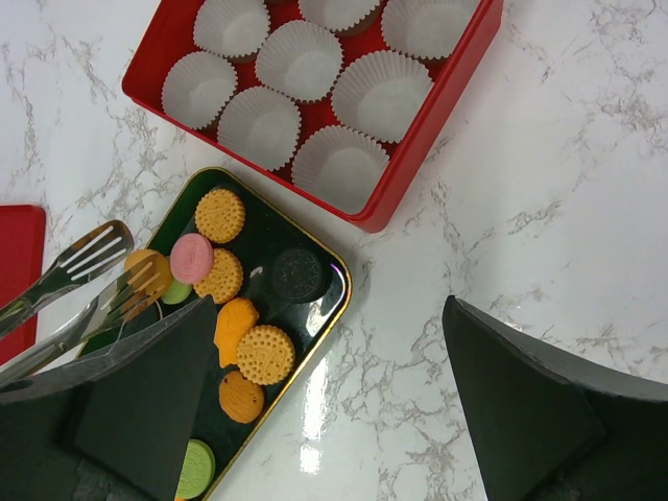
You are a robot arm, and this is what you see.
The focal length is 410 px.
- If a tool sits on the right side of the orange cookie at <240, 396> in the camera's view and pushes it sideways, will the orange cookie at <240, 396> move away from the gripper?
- Yes.
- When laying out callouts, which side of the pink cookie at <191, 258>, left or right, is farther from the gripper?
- Left.
